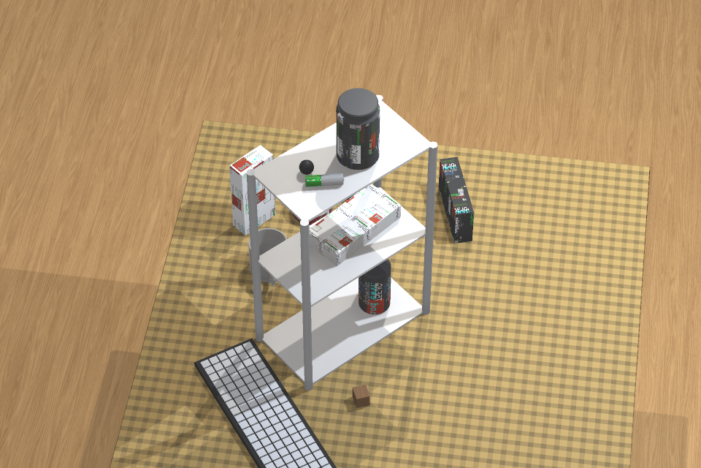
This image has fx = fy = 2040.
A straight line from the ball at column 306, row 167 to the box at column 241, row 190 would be 0.5 meters long.
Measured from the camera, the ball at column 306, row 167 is 3.8 meters away.
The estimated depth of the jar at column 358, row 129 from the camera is 3.7 meters.
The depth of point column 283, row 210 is 4.4 meters.
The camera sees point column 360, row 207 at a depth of 4.0 meters.
